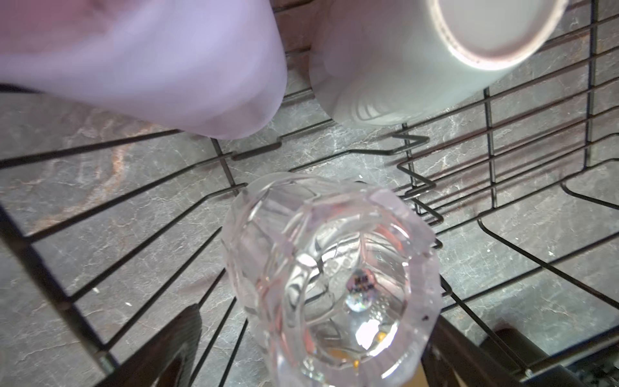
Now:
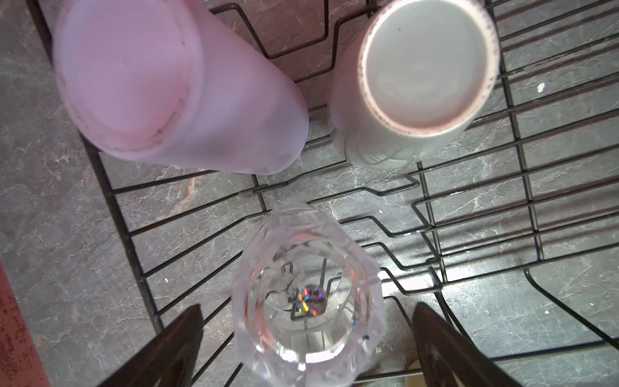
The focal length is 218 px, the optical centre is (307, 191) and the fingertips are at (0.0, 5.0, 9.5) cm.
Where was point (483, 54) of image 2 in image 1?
out of view
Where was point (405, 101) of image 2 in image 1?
[471, 20]
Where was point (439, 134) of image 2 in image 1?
[506, 67]
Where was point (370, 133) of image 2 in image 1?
[401, 70]
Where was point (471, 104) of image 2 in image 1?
[544, 27]
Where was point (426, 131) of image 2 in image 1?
[495, 61]
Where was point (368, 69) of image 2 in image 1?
out of view
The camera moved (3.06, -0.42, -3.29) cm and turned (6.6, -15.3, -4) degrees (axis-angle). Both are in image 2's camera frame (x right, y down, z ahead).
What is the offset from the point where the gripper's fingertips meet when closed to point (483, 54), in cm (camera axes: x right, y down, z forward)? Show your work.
In image 1: out of view, so can't triangulate
Depth: about 8.2 cm
Right of the camera: about 6.7 cm
Down from the camera: about -4.8 cm
Offset = (right, down, depth) - fingertips = (6.7, -4.8, 8.2) - (0.0, 5.0, 9.5) = (6.7, -9.8, -1.3) cm
Between the fingers? no
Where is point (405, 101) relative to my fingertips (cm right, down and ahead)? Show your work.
In image 1: (471, 20)
Lens distortion: small
Corrected for the turn = (471, 20) rotated by (-6.6, 15.3, 4) degrees = (580, 31)
Disparity in x = 580 - 405 = 175 px
Pixels from centre = 580 - 307 = 273 px
Depth = (focal length * move right - pixels from centre * move ahead) / disparity = (218 * 3.06 - 273 * (-3.29)) / 175 = (667.08 - (-898.17)) / 175 = 1565.25 / 175 = 8.9 cm
Right of the camera: about 4.0 cm
Down from the camera: about -3.5 cm
Offset = (right, down, depth) - fingertips = (4.0, -3.5, 8.9) - (0.0, 5.0, 9.5) = (4.0, -8.5, -0.6) cm
Between the fingers? no
